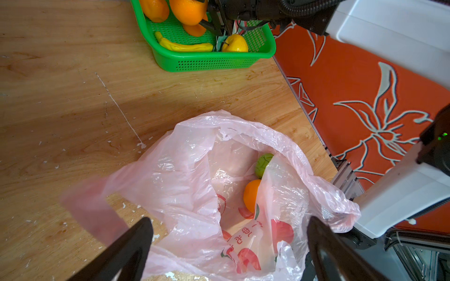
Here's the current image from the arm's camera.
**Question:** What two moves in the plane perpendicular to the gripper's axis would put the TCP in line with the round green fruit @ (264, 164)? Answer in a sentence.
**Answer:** Move the gripper 0.090 m right and 0.137 m down.

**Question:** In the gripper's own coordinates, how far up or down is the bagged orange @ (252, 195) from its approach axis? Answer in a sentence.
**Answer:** The up/down offset of the bagged orange @ (252, 195) from the tool axis, in the tool frame, is 0.184 m down.

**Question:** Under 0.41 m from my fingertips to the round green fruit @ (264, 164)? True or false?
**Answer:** true

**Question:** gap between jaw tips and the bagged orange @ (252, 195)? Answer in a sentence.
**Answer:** Distance is 0.278 m.

